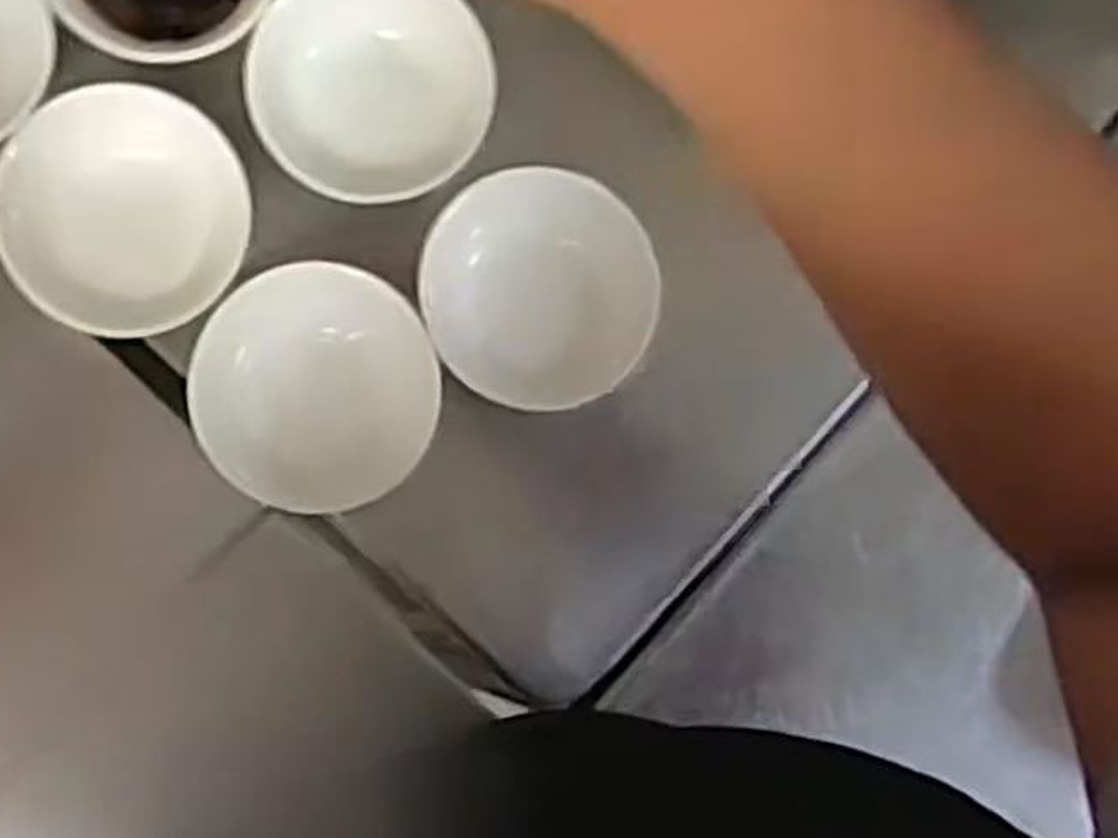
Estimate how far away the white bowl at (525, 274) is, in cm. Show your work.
Edge pixels: (539, 166), (539, 414)
True size ~ 9.3 cm
Size in pixels = 414 - 166 = 248 px
Focal length ~ 1280 px
Depth = focal length * true size / size in pixels = 1280 * 9.3 / 248 = 48.0 cm
